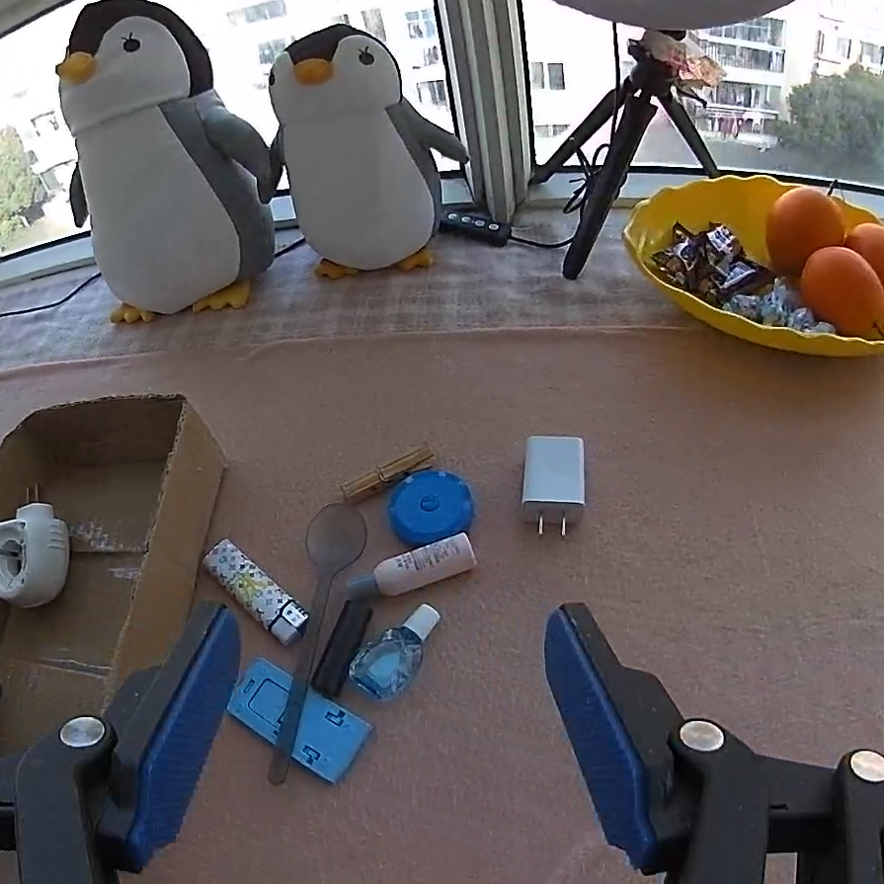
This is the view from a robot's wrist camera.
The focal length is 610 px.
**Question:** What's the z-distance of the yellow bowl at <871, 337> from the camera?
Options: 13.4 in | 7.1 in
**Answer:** 13.4 in

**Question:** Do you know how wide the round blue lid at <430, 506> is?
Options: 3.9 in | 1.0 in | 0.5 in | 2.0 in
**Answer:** 2.0 in

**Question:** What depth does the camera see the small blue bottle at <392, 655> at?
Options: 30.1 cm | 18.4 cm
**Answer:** 30.1 cm

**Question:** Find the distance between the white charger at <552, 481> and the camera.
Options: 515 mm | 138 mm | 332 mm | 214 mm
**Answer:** 332 mm

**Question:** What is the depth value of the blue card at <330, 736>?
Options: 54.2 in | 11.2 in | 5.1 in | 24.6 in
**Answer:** 11.2 in

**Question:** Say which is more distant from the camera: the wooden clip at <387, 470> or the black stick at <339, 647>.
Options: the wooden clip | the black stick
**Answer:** the wooden clip

